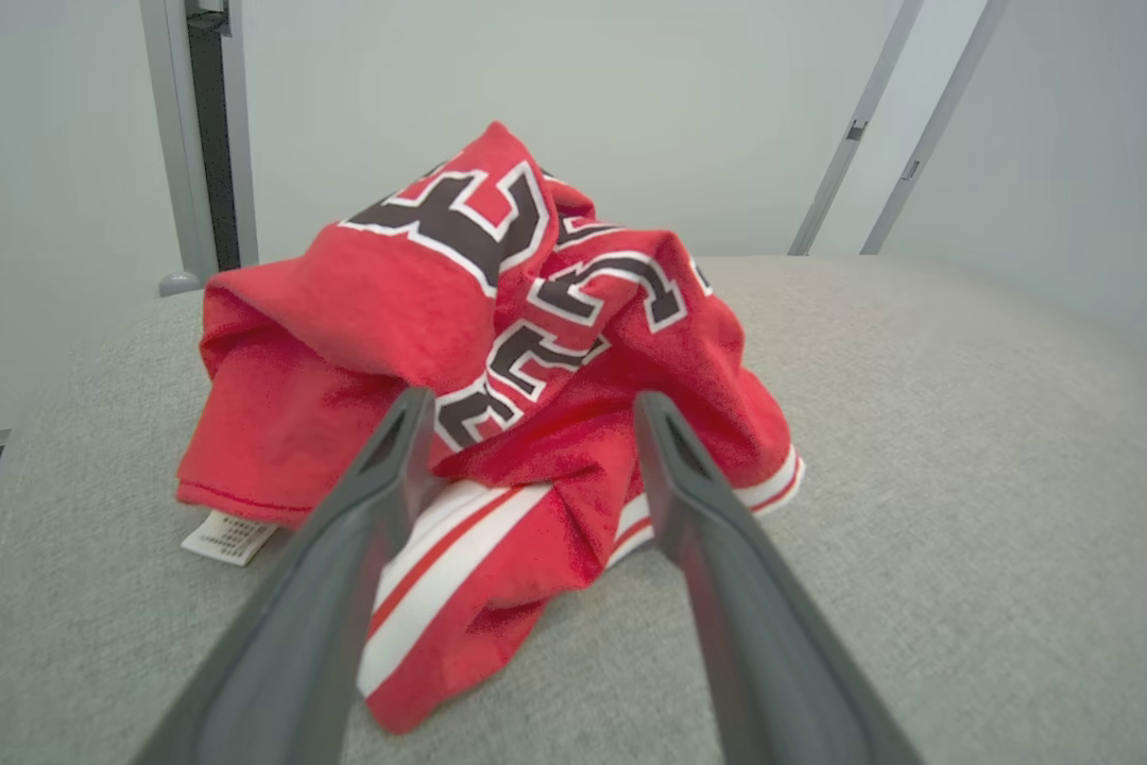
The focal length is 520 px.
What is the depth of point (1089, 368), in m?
0.427
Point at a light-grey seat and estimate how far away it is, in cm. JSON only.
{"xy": [977, 477], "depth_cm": 25.5}
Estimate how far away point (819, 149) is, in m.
0.984
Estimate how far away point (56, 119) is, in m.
0.423
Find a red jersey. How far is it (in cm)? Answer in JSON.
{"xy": [500, 318], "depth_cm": 14.1}
